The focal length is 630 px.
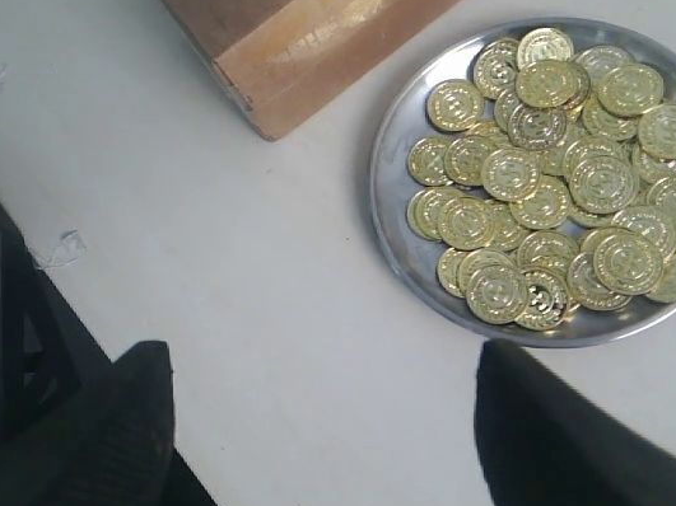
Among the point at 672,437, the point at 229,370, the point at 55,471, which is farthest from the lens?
the point at 229,370

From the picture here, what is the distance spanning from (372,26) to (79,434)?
35.1cm

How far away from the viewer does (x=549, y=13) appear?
40.4 centimetres

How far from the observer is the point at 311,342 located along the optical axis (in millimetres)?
388

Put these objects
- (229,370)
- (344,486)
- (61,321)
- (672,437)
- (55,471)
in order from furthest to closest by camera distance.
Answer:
1. (61,321)
2. (229,370)
3. (344,486)
4. (672,437)
5. (55,471)

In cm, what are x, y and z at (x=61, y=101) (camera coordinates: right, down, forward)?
(-22.1, -12.2, 49.3)

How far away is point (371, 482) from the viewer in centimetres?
35.9

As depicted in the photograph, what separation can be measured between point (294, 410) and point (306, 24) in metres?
0.23

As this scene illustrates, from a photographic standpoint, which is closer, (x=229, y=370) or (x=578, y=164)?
(x=578, y=164)

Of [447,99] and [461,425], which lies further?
[447,99]

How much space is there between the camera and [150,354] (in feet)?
0.34

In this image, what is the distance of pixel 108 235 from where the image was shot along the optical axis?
44.8 centimetres

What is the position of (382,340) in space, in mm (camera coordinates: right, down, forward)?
(26, 51, 377)

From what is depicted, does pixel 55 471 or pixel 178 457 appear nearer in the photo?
pixel 55 471

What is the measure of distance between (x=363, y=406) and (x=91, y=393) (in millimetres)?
291

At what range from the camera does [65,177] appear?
0.47 m

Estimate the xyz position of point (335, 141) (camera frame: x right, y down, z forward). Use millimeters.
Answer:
(-2, -75, 420)

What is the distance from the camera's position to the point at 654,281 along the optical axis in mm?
336

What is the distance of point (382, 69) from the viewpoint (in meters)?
0.42

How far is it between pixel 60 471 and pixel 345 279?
323 mm

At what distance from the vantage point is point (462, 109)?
396mm

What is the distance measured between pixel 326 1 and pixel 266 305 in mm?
188

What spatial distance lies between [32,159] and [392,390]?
33.2 cm
